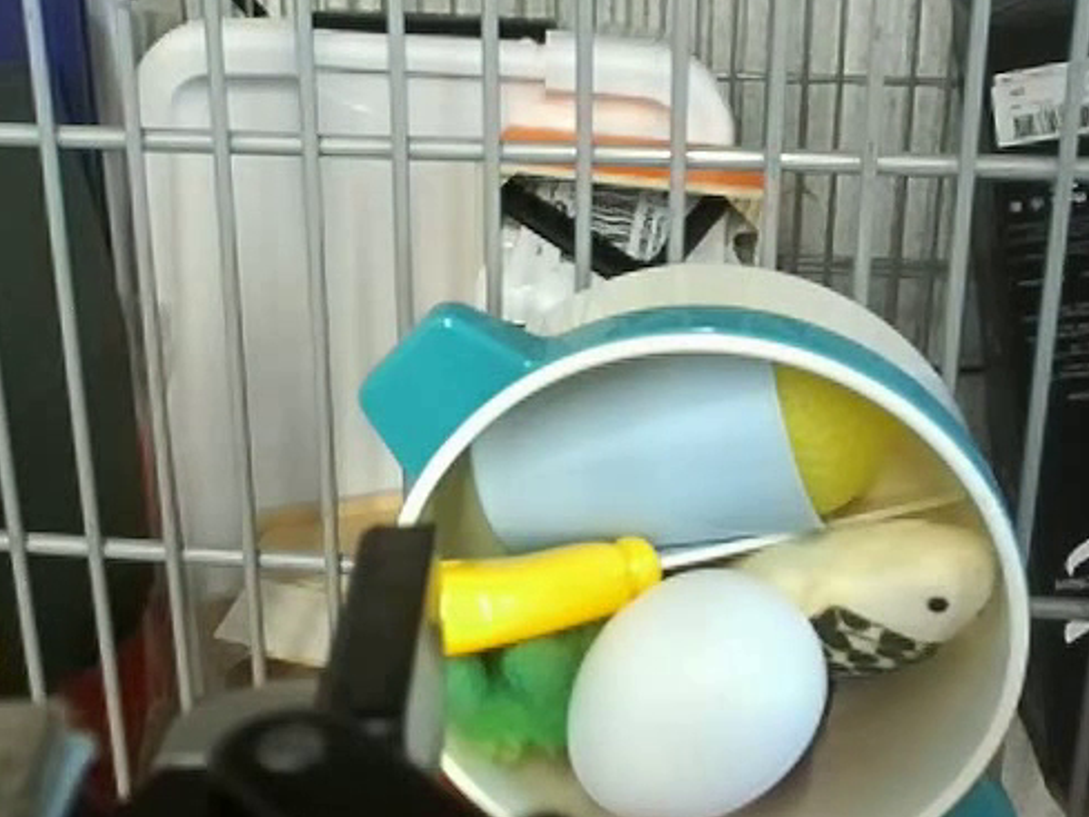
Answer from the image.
Input: If a tracker's offset is estimated x minus true x (rightward positive), and it put the estimate on the white ball when the truth was the yellow handle, is the offset positive or negative?
Output: Positive
Input: If someone at the camera is told to take the rightmost of the two, which do they pick, the yellow handle or the white ball?
Output: The white ball
